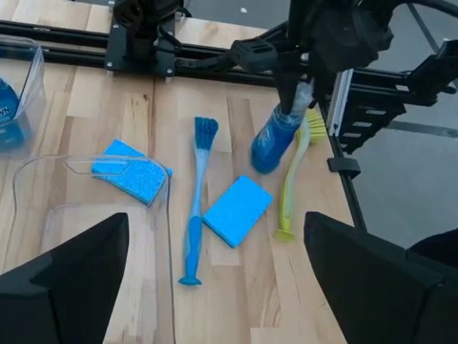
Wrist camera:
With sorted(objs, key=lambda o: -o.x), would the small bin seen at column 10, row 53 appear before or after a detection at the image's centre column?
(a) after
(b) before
a
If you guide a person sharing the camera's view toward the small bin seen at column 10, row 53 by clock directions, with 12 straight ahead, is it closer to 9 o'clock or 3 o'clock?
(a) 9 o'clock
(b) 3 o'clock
a
